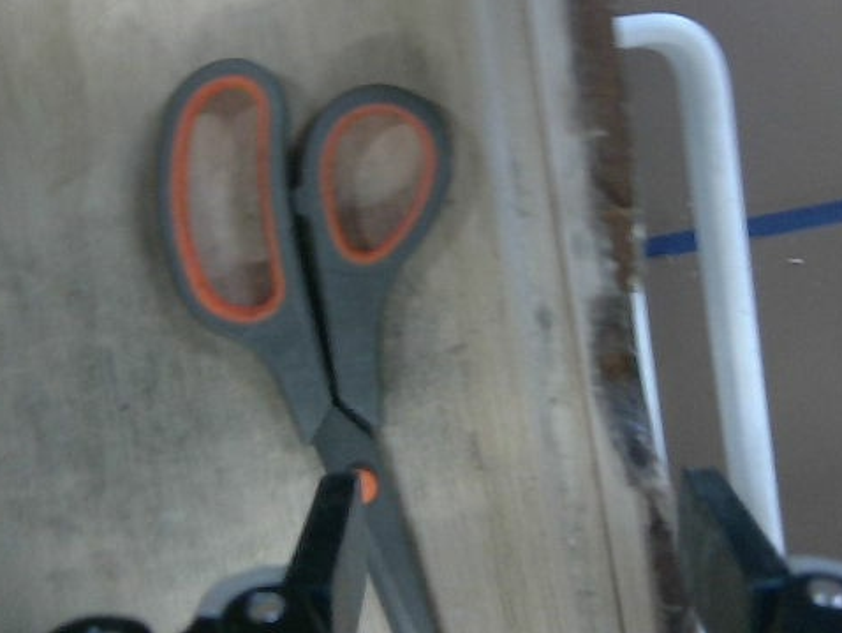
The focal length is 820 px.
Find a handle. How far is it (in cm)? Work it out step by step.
Pixel: (268, 316)
Endpoints: (171, 264), (294, 245)
Size in pixels = sqrt((294 - 171)^2 + (264 - 245)^2) = 124 px
Physical size: about 3.4 cm
Depth = focal length * physical size / size in pixels = 820 * 3.4 / 124 = 22.5 cm
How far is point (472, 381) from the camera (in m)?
0.236
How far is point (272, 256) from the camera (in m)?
0.218
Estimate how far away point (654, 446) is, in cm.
18.4
